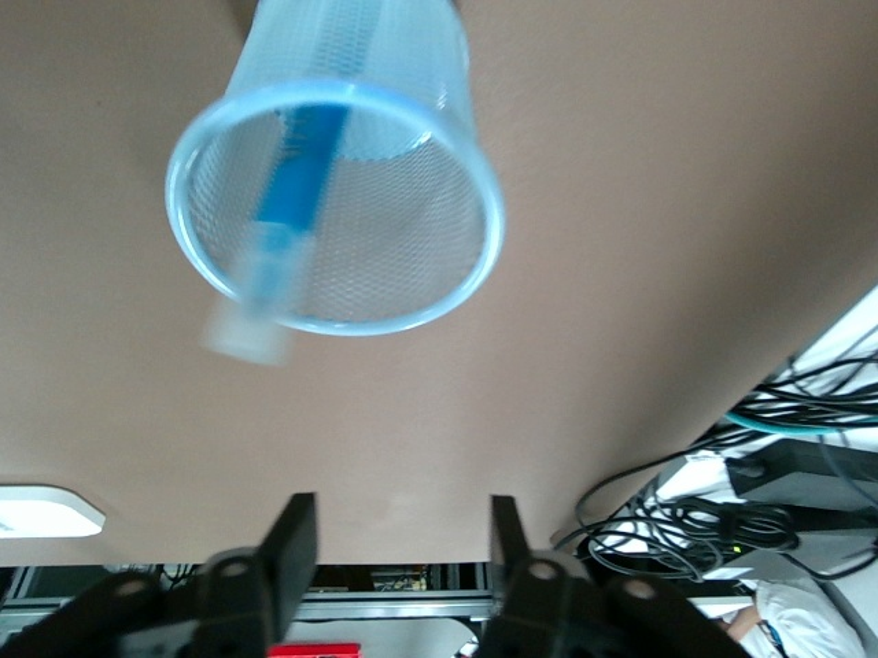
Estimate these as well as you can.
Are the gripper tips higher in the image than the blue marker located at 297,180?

no

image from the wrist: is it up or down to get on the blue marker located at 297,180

up

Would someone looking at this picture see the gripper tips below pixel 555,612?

no

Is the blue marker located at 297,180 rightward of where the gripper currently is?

no

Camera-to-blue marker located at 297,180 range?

14.7 centimetres

